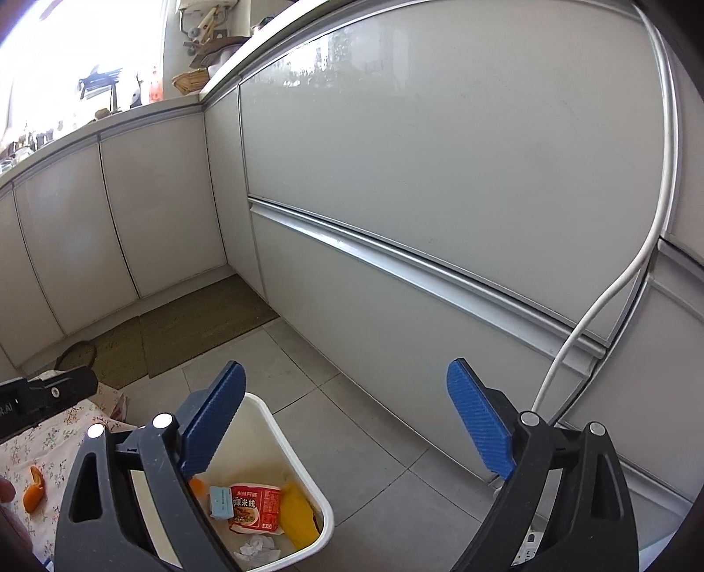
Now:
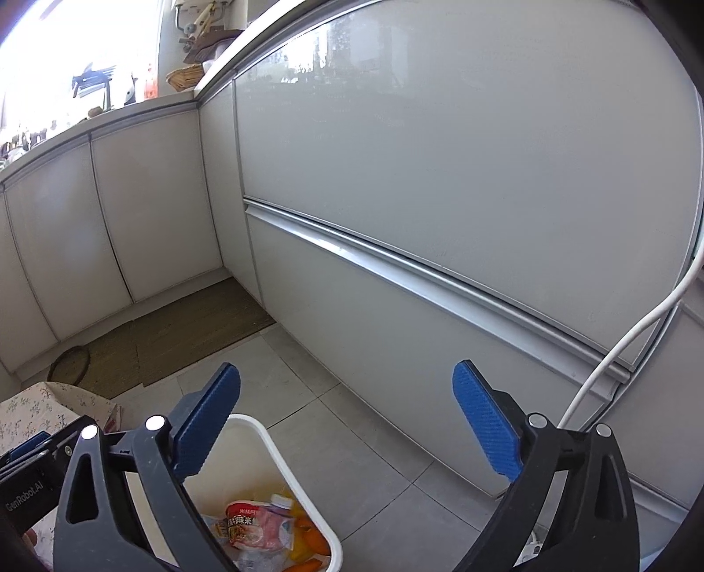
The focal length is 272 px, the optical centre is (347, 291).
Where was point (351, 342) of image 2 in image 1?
[350, 331]
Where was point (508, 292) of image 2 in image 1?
[488, 277]
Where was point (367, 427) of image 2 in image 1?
[366, 415]
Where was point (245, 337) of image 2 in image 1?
[249, 331]
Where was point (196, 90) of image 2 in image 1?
[202, 94]
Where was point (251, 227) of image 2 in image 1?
[255, 225]
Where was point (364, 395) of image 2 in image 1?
[363, 383]
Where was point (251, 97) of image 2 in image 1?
[257, 102]
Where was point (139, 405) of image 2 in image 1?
[145, 395]
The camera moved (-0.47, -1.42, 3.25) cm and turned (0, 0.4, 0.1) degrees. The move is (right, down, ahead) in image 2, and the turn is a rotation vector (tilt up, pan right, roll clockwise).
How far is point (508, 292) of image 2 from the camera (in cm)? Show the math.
Match in image 1: (488, 277)
Lens distortion: too large to triangulate
Depth by eye ≈ 20.5 cm
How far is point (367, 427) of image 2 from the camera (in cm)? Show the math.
Match in image 1: (366, 415)
Lens distortion: too large to triangulate
Depth by eye ≈ 52.9 cm
